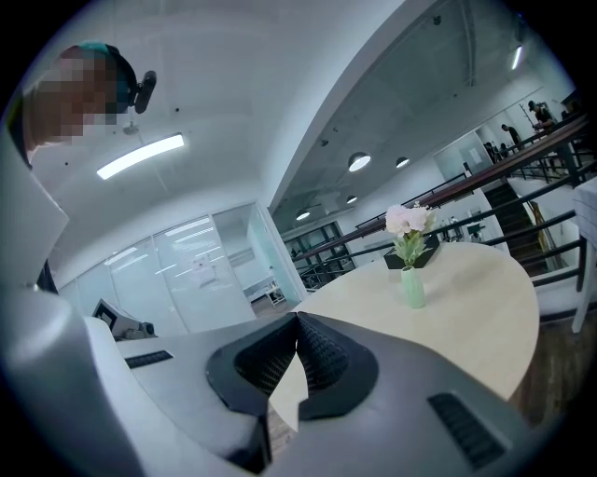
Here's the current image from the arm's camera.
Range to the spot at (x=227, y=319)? Approximately 79.5 inches
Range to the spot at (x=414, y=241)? Approximately 11.2 inches
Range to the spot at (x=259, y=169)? Approximately 100.0 inches
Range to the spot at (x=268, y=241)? Approximately 107.7 inches
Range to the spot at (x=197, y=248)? Approximately 83.9 inches
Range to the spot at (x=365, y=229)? Approximately 47.3 inches
